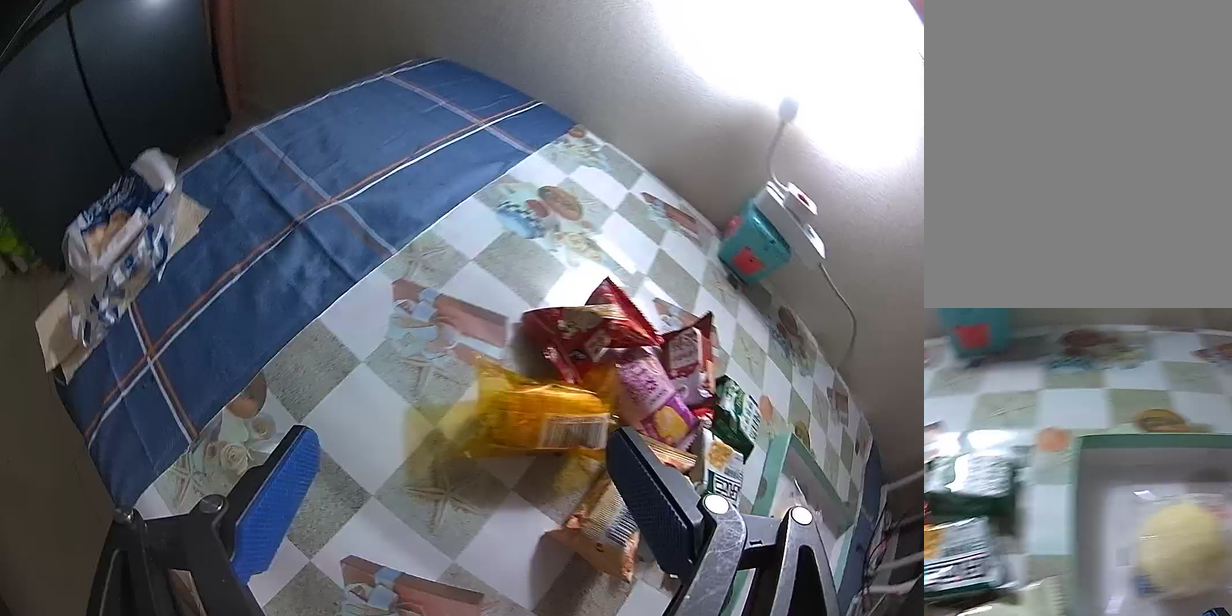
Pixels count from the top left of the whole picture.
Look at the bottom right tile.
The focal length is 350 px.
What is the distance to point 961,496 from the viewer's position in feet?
0.756

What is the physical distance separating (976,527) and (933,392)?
0.206m

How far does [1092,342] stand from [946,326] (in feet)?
0.568

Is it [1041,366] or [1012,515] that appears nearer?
[1012,515]

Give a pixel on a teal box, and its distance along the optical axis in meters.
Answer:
[977, 320], 0.355 meters

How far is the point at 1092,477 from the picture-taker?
0.261 m

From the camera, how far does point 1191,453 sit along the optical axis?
0.875ft

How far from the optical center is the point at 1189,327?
43.6 cm

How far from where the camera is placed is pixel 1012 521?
241 mm

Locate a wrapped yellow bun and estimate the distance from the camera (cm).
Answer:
[1180, 549], 18.5 cm

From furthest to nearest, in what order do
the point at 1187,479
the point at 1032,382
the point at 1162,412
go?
the point at 1032,382
the point at 1162,412
the point at 1187,479

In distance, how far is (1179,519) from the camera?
0.195 meters

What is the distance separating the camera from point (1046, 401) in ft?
1.083

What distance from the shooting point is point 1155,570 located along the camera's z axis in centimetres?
19.1

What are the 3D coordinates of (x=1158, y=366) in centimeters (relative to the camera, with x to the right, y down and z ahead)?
(9.1, -10.9, 37.4)

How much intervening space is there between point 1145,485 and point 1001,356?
0.240 meters

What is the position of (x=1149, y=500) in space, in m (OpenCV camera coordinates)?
(0.053, 0.028, 0.251)

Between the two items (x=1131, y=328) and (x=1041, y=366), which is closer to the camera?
(x=1041, y=366)

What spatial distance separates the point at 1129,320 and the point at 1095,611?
1.222ft
